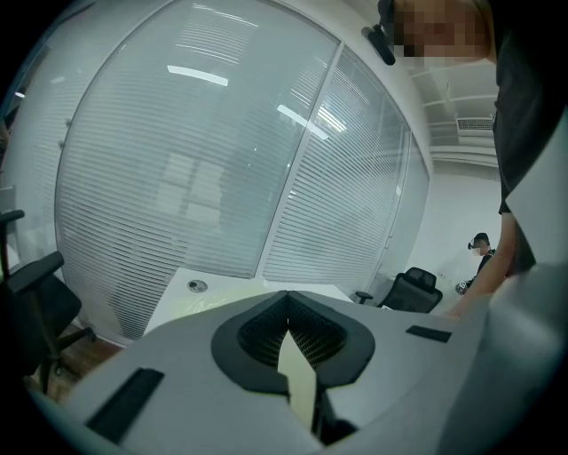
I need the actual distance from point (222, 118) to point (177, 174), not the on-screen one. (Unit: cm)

24.4 cm

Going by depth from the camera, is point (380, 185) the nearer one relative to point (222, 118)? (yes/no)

No

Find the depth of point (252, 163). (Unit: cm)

44.9 cm

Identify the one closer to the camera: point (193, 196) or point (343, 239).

Point (193, 196)

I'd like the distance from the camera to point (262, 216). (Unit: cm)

51.3 cm

